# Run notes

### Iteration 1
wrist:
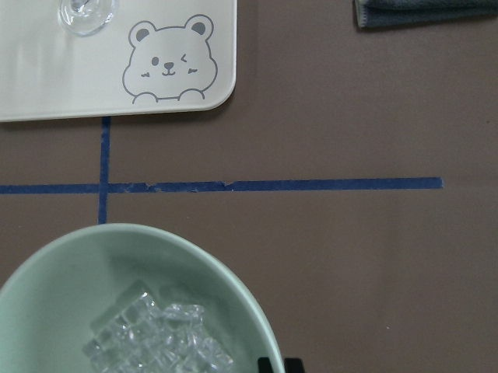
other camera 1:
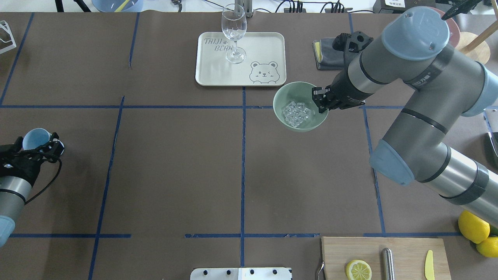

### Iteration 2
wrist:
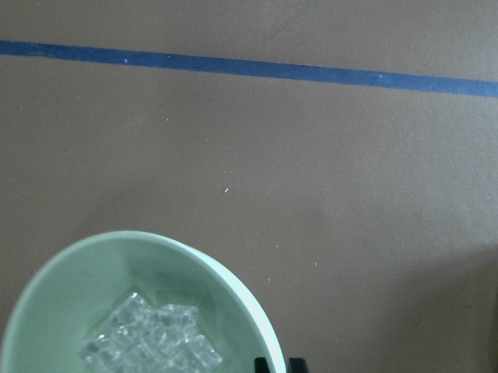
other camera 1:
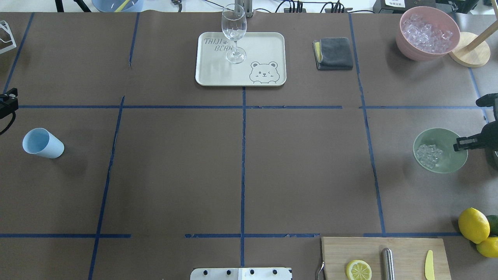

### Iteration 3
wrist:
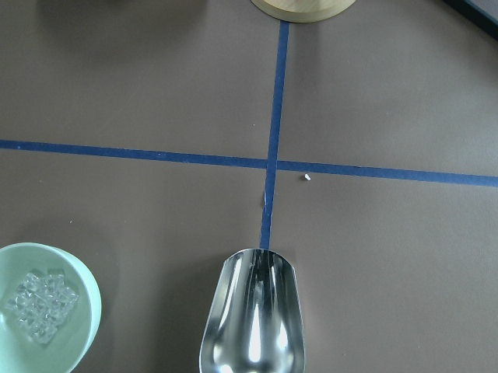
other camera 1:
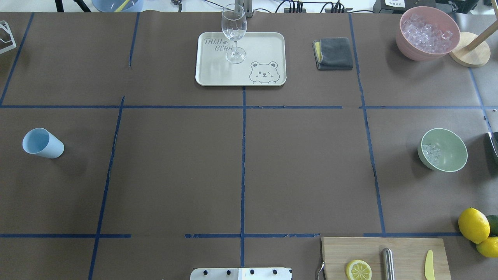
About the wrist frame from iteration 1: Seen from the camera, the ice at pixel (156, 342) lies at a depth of 19.7 cm.
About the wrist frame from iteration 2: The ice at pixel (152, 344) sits 19.8 cm from the camera.
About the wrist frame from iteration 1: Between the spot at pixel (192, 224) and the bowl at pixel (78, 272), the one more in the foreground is the bowl at pixel (78, 272).
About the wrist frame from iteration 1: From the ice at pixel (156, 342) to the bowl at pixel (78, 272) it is 5.7 cm.
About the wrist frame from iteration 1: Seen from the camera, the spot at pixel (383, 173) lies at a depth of 32.3 cm.
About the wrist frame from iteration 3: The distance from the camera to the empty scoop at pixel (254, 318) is 34.8 cm.
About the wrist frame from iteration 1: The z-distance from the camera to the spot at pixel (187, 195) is 35.7 cm.
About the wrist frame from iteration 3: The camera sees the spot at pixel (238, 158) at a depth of 38.7 cm.
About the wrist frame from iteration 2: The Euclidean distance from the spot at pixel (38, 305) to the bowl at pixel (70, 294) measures 1.8 cm.
